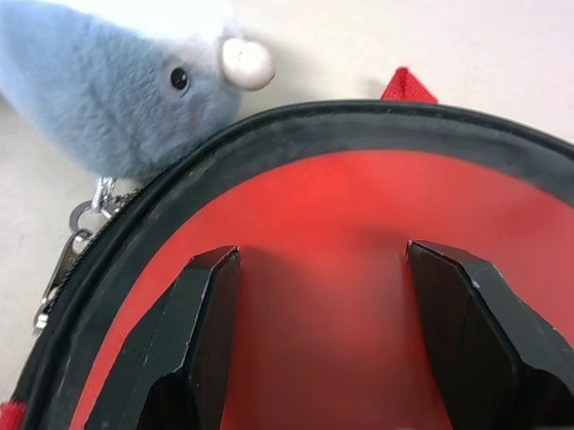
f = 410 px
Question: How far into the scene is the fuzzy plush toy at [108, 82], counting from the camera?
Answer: 9.9 cm

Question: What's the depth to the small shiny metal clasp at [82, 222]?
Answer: 13.1 cm

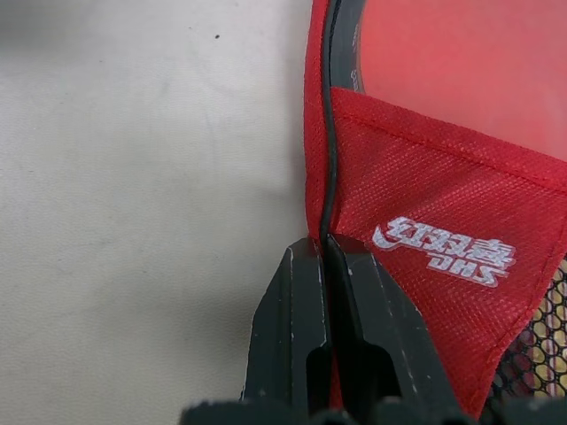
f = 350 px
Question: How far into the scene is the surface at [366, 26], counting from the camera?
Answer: 11.2 cm

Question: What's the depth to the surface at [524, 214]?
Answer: 9.8 cm

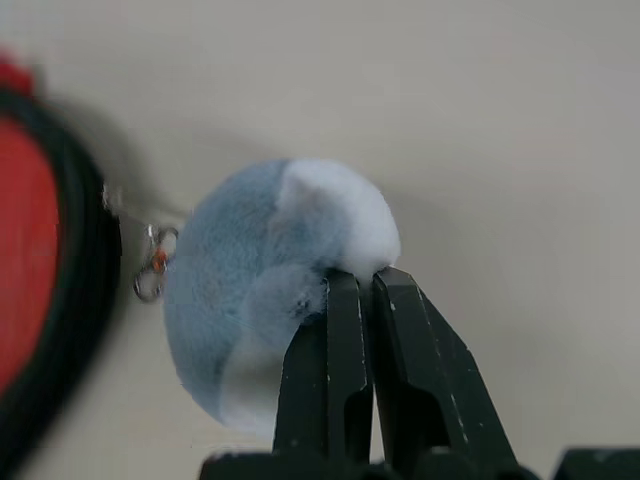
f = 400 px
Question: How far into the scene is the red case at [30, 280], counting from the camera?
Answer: 15.2 cm

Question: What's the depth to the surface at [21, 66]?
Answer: 18.8 cm

